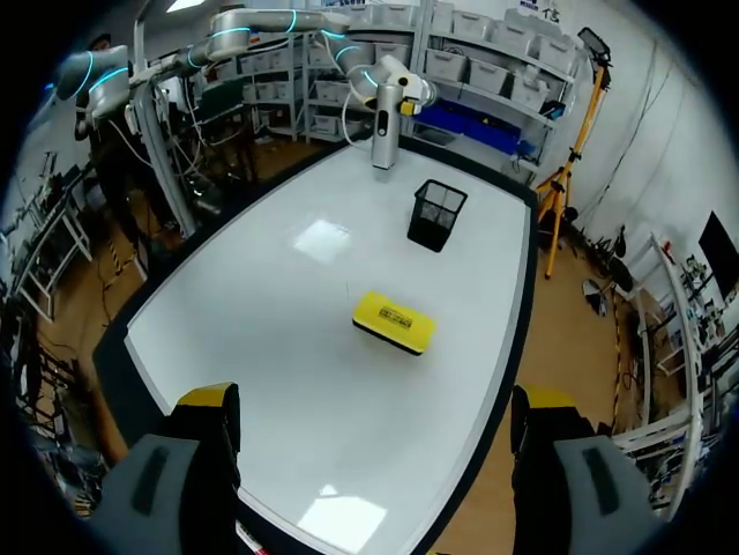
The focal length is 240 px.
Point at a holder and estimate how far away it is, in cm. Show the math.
Position in the image: (437, 214)
Edges: (414, 206), (454, 224)
Size in the image = √((454 − 414)² + (224 − 206)²) = 44 px
True size ≈ 7.4 cm
Depth = focal length × true size / size in the image = 240 × 7.4 / 44 = 40.4 cm
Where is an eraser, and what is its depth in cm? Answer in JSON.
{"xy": [393, 320], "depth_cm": 32.1}
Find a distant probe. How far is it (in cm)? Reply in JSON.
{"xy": [383, 137], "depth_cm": 42.1}
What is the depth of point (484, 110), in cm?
165.8
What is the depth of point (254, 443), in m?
0.23
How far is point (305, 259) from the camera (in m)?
0.40
